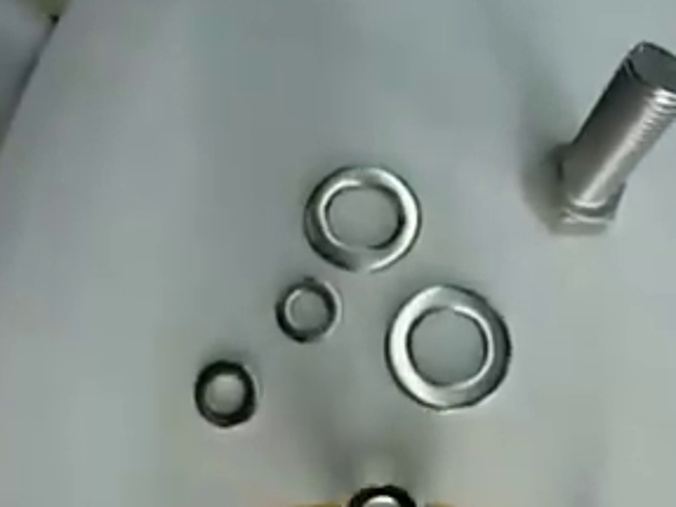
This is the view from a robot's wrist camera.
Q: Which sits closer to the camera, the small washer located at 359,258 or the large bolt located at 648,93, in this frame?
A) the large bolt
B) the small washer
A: A)
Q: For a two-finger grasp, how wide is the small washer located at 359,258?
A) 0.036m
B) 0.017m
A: A)
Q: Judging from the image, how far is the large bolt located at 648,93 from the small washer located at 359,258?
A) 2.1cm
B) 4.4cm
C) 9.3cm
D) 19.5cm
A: C)
